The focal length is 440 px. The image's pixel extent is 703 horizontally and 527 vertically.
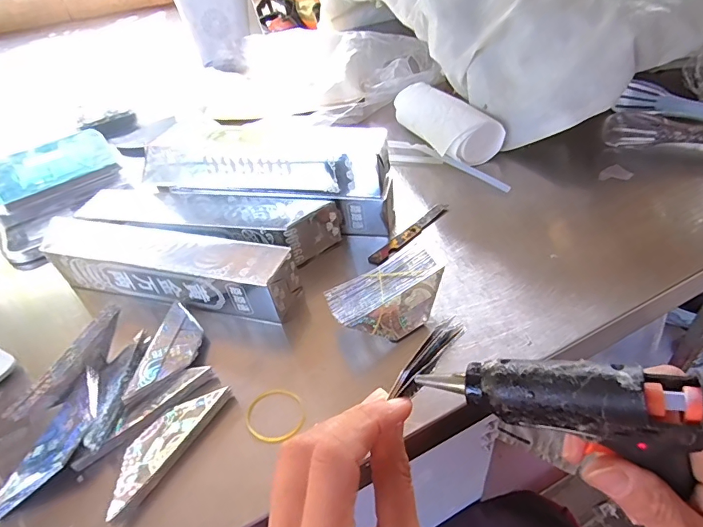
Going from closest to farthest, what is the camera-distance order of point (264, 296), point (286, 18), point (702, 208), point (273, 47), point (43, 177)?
point (264, 296) < point (43, 177) < point (702, 208) < point (273, 47) < point (286, 18)

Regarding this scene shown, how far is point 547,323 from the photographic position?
31.4cm

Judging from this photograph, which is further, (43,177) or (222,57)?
(222,57)

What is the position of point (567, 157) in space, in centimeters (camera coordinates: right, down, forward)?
(25.7, -12.6, 50.4)

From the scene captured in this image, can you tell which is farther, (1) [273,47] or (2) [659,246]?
(1) [273,47]

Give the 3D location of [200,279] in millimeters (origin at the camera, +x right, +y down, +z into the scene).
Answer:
(-110, 12, 338)

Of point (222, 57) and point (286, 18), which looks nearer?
point (222, 57)

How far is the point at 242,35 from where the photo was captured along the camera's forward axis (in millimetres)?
677

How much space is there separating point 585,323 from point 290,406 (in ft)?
0.71

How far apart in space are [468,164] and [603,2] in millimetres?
204

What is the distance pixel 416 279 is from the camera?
322 mm

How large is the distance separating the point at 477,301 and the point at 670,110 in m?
0.38

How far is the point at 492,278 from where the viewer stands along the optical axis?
0.35 metres

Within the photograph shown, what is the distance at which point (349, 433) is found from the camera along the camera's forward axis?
0.581 feet

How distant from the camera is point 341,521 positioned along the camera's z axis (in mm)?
166

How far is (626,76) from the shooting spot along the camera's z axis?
427mm

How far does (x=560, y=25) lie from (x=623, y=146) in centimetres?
15.0

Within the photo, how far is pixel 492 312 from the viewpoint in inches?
12.88

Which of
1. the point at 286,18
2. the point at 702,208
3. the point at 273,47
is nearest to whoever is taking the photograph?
the point at 702,208

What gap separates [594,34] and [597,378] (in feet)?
1.33

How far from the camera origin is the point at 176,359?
0.32 m

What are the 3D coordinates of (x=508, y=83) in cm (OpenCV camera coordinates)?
(16.9, -19.4, 46.2)

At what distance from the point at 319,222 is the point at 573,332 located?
0.720 feet
